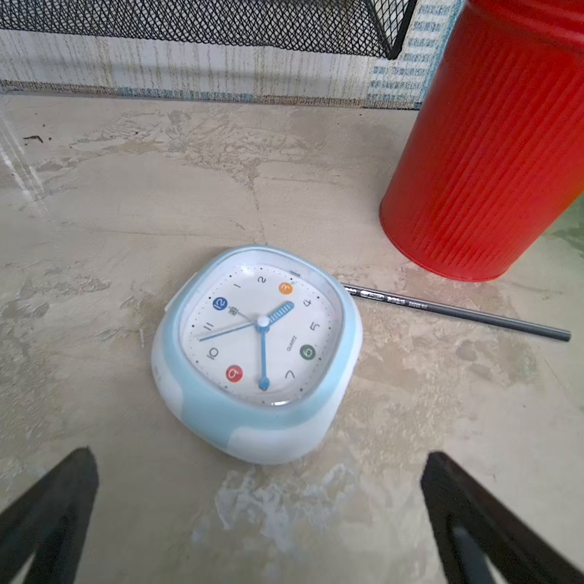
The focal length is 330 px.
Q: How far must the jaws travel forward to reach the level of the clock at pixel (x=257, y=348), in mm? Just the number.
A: 59
